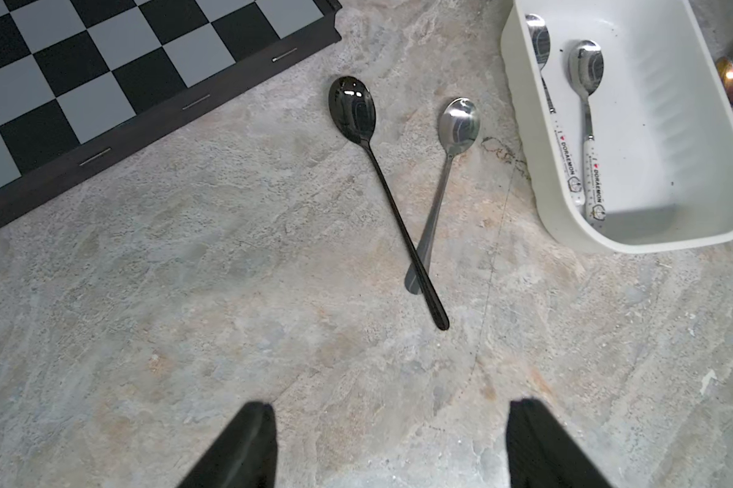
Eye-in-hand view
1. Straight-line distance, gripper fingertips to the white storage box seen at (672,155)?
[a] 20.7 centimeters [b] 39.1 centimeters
[b] 39.1 centimeters
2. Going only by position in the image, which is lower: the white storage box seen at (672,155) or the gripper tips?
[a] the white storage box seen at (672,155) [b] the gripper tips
[b] the gripper tips
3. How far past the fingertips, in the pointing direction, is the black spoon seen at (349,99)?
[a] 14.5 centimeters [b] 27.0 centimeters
[b] 27.0 centimeters
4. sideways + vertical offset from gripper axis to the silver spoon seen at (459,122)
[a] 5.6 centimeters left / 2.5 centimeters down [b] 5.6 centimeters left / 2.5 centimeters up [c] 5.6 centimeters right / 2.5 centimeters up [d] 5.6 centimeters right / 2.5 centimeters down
[d] 5.6 centimeters right / 2.5 centimeters down
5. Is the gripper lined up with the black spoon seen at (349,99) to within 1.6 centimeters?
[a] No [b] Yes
[a] No
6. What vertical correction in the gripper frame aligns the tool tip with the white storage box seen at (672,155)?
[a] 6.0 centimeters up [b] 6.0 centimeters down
[b] 6.0 centimeters down
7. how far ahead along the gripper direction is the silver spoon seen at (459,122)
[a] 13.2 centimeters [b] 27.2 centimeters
[b] 27.2 centimeters
